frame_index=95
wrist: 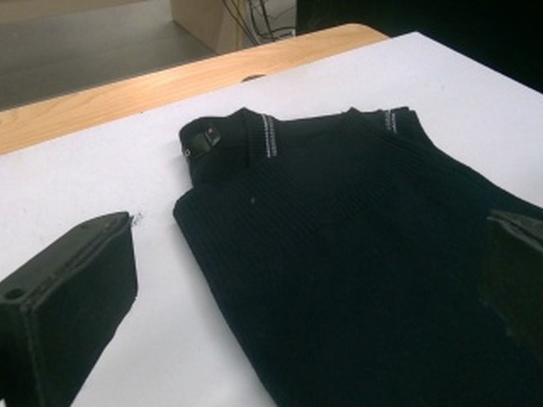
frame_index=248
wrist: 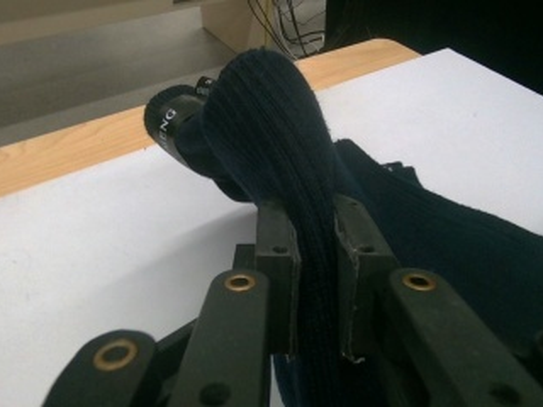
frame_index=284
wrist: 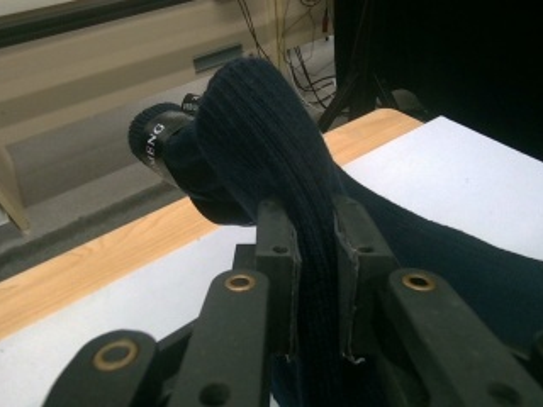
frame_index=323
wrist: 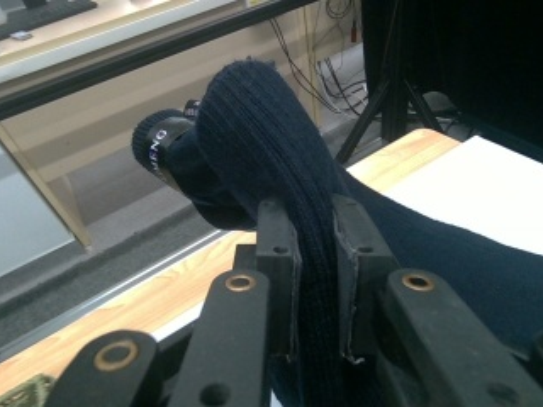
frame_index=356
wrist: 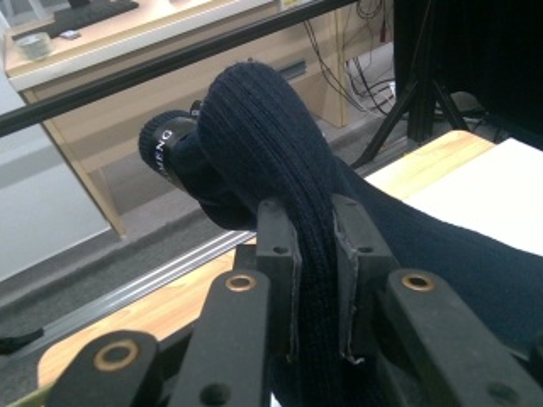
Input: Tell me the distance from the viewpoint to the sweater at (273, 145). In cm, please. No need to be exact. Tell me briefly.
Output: About 11 cm from the camera.
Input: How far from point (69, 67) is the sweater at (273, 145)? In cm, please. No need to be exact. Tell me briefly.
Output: I'd say 124 cm.
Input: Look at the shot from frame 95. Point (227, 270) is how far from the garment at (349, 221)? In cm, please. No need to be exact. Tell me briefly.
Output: ~9 cm
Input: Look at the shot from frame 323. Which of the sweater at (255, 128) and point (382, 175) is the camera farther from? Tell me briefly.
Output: I'd go with point (382, 175).
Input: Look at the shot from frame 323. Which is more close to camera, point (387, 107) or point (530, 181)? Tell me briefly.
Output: That's point (530, 181).
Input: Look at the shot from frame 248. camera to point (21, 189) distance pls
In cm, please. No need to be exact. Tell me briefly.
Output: Estimated at 30 cm.
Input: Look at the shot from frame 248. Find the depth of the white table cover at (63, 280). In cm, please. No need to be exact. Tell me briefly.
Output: Approximately 23 cm.
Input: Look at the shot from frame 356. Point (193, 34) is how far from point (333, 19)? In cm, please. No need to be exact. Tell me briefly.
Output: Close to 62 cm.
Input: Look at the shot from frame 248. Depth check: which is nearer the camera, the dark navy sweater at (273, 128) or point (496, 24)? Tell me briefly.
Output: I'd say the dark navy sweater at (273, 128).
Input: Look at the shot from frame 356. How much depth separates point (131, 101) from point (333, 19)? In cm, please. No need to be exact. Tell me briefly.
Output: That's about 22 cm.
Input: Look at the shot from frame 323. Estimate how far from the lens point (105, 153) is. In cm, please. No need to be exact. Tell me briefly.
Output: Around 134 cm.
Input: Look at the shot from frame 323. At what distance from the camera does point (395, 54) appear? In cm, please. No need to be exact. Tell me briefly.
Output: I'd estimate 136 cm.
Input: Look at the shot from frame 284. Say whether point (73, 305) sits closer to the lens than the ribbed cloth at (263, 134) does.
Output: no
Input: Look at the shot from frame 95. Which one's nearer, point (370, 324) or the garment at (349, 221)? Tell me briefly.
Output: Point (370, 324) is nearer the lens.
